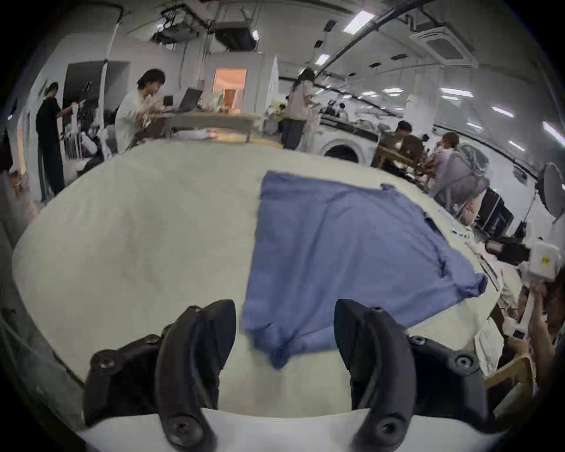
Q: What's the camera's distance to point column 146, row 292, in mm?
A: Point column 146, row 292 sits 150 mm from the camera.
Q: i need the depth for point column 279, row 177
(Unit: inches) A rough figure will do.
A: The estimated depth of point column 279, row 177 from the camera is 18 in.
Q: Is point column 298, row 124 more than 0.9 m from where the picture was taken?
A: yes
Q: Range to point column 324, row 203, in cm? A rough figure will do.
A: The range from the camera to point column 324, row 203 is 39 cm.
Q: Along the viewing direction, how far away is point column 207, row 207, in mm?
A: Point column 207, row 207 appears at a camera distance of 306 mm.
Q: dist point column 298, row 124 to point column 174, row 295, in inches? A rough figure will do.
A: A string stretched from point column 298, row 124 to point column 174, row 295 would measure 97 in.
